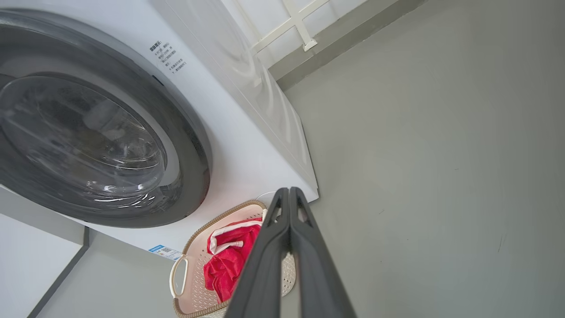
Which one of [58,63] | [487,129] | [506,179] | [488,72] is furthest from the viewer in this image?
[488,72]

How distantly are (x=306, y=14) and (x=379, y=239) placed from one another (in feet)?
3.523

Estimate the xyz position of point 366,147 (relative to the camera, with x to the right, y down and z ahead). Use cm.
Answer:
(23.9, -2.8, 60.6)

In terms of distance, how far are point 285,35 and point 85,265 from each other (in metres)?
1.717

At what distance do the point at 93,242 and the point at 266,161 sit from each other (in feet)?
5.052

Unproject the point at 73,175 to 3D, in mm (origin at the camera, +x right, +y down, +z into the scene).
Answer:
(-479, 41, 489)

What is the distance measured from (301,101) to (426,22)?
0.550 metres

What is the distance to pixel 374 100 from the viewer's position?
701 millimetres

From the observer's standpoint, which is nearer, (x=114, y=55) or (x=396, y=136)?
(x=114, y=55)

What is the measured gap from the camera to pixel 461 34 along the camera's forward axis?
2.117 ft

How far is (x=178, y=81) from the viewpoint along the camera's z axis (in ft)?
1.135

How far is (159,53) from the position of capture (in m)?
0.316

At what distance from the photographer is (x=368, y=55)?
88.3cm

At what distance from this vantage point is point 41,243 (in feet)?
3.613

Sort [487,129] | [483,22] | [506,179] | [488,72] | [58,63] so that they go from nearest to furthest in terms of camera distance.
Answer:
[58,63] < [506,179] < [487,129] < [488,72] < [483,22]

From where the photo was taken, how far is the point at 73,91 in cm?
34.4

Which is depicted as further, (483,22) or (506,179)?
(483,22)

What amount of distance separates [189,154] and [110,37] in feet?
0.683

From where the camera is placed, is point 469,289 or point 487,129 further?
point 487,129

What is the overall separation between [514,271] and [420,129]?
1.110 feet

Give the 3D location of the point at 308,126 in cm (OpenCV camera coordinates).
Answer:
(10.5, -11.8, 82.6)

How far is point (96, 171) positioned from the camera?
50.6cm

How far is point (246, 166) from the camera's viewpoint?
0.478 metres
